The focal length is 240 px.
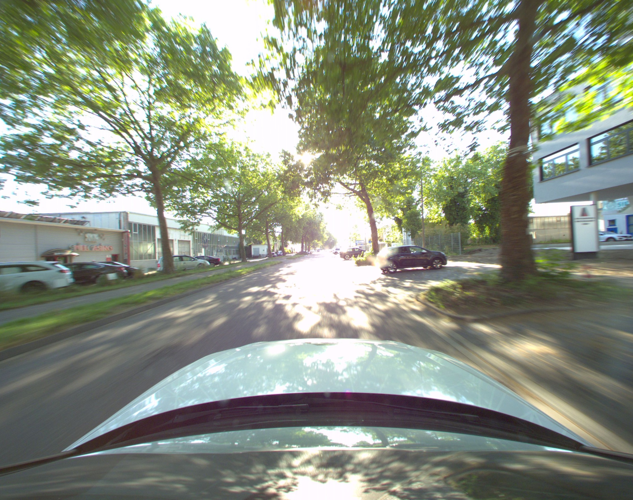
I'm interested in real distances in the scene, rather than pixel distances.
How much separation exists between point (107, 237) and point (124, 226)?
286 centimetres

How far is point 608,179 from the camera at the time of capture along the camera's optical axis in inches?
577

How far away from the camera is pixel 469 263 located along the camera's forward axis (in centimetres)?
1406

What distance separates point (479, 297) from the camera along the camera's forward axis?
5160 mm

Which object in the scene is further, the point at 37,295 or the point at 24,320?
the point at 37,295

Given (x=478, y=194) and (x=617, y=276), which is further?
(x=478, y=194)

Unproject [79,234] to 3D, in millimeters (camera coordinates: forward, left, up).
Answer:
(23947, 24361, 1462)

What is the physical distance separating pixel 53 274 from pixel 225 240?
2039 inches

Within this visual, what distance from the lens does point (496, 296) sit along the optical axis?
509 centimetres

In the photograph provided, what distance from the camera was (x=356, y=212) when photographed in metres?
25.4

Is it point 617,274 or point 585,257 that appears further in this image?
point 585,257

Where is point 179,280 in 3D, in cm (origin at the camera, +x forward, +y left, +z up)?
(1258, 753, -165)

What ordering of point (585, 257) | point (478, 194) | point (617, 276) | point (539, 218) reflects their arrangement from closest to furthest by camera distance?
point (617, 276) → point (585, 257) → point (478, 194) → point (539, 218)

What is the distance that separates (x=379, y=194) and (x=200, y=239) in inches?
1658

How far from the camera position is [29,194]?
10888 mm

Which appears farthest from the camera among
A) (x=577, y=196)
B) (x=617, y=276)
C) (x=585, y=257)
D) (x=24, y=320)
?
(x=577, y=196)

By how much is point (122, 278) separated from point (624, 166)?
29004 millimetres

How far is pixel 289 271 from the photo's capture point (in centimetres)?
1623

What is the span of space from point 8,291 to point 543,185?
31.0m

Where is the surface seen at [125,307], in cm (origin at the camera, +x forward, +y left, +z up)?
(652, 539, -160)

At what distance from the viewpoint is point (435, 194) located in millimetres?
42109

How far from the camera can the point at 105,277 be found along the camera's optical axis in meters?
11.4

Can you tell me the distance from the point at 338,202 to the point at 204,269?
14.0 m
